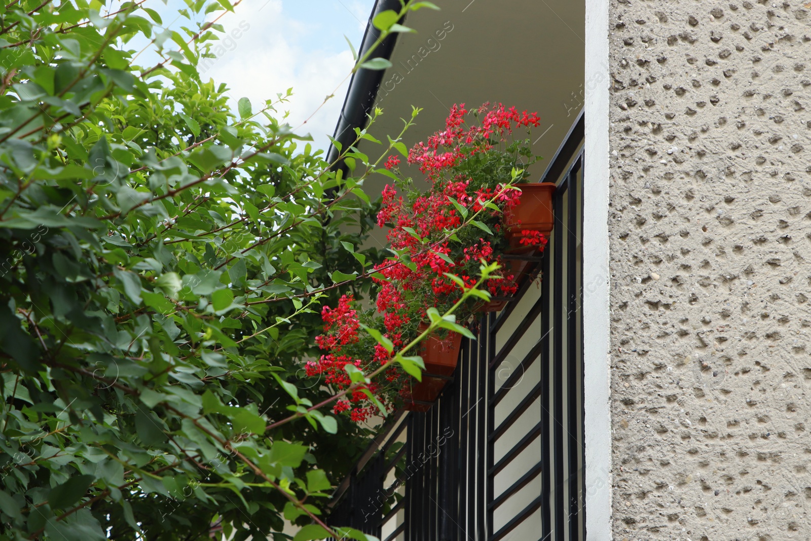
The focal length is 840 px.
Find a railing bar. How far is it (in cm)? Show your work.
Pixel: (518, 331)
Edge pixels: (491, 367), (545, 251)
Apparent size = √((545 - 491)² + (367 - 251)²) = 128 px
Physical size ≈ 37.0 cm
Distance = focal length · physical size / apparent size = 840 · 37.0 / 128 = 242.8 cm
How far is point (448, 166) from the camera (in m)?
2.409
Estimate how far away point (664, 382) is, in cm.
169.7
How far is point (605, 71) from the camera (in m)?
1.844
